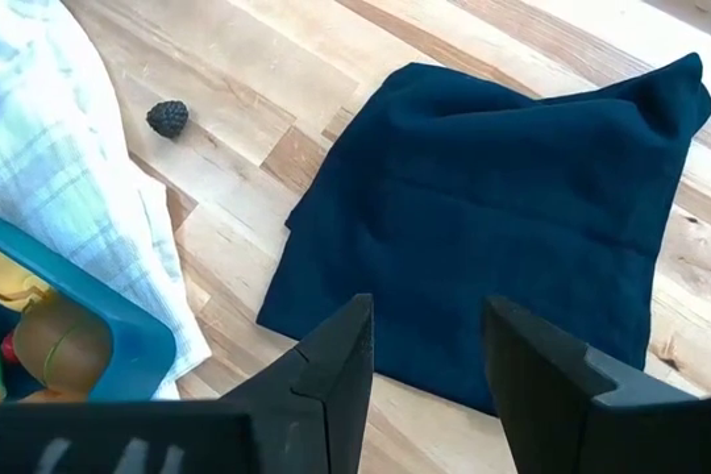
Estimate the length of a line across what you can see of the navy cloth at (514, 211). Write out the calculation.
True span ≈ 21.8 cm
Endpoints: (325, 160), (658, 251)
Span in the image = √((658 - 325)² + (251 - 160)²) = 345 px
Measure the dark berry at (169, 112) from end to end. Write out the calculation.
True span ≈ 2.6 cm
Endpoints: (159, 133), (175, 100)
Span in the image = √((175 - 159)² + (133 - 100)²) = 37 px
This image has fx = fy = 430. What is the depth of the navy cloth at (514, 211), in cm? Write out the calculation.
Depth = focal length · true span / span in the image = 430 · 21.8 / 345 = 27.2 cm
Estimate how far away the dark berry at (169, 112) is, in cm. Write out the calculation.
Depth = focal length · true span / span in the image = 430 · 2.6 / 37 = 30.2 cm
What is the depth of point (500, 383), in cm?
9.0
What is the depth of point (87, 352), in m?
0.217
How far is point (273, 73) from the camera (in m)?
0.311
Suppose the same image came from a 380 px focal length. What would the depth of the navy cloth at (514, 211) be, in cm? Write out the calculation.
Depth = focal length · true span / span in the image = 380 · 21.8 / 345 = 24.0 cm
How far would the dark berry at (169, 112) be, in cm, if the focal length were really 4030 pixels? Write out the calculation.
Depth = focal length · true span / span in the image = 4030 · 2.6 / 37 = 283.2 cm
